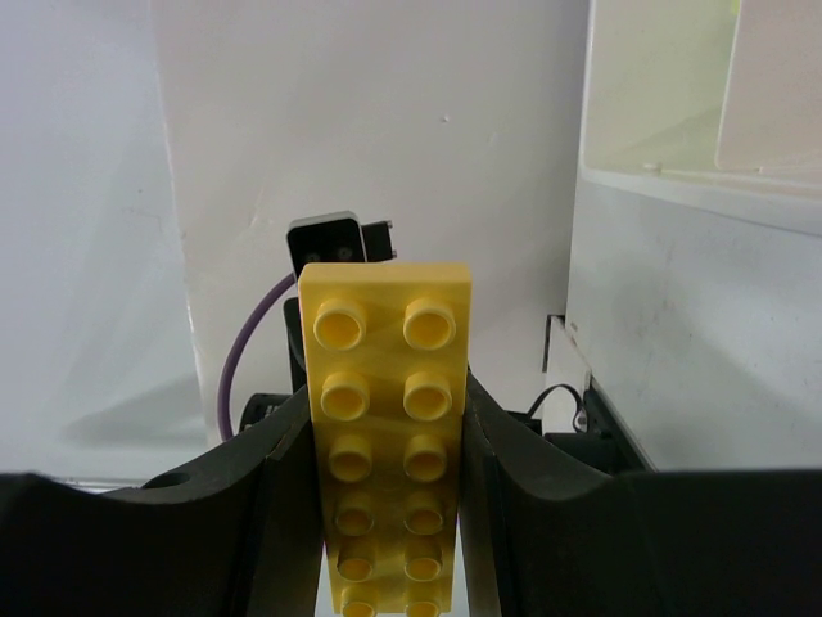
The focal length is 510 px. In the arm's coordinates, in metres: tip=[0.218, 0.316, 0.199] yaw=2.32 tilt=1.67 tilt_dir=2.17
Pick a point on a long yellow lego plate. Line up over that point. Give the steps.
Long yellow lego plate: at (385, 386)
Spot straight below the gripper: right of the image
Error right in the image ≈ -0.031 m
Error up in the image ≈ -0.032 m
Image right, in the arm's axes = (cos(yaw), sin(yaw)) = (cos(2.32), sin(2.32)) = (-0.681, 0.732)
Image up, in the arm's axes = (-sin(yaw), cos(yaw)) = (-0.732, -0.681)
Move = error right × image right + error up × image up = -0.031 × (-0.681, 0.732) + (-0.032) × (-0.732, -0.681) = (0.045, -0.001) m
Goal = tip + move = (0.218, 0.316) + (0.045, -0.001) = (0.263, 0.315) m
Distance to move = √(0.045² + (-0.001)²) = 0.045 m
Already lined up (within 0.02 m)? 0.045 ≥ 0.02, so no
